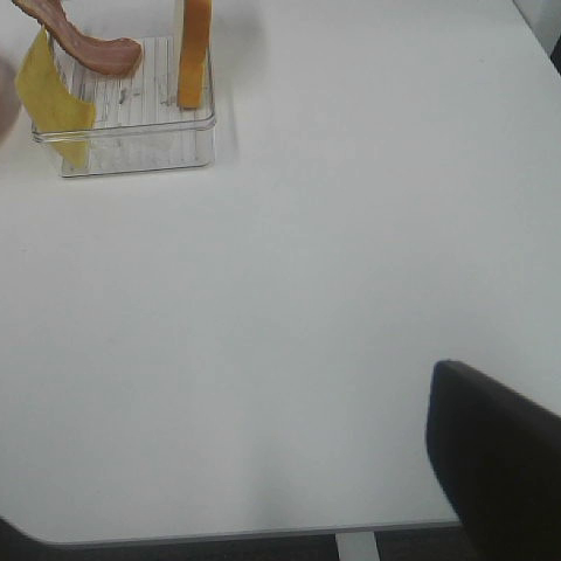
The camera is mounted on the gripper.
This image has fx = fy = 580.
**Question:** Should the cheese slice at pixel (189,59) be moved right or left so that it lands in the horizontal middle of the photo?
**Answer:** Right

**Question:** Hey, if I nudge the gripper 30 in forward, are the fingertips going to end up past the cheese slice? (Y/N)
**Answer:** Y

